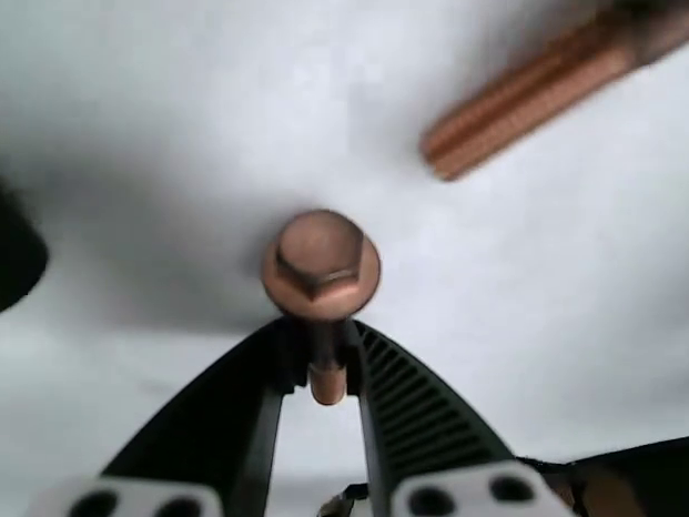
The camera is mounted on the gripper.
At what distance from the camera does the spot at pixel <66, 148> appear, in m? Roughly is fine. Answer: 0.08 m
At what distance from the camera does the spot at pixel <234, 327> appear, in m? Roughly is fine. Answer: 0.12 m
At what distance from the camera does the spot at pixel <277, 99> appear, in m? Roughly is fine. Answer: 0.08 m
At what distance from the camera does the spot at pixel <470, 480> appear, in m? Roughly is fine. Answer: 0.08 m
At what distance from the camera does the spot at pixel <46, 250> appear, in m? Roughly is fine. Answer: 0.09 m
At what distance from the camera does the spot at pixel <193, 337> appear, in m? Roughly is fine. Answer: 0.13 m
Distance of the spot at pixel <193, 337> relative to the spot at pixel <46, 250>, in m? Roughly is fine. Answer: 0.04 m
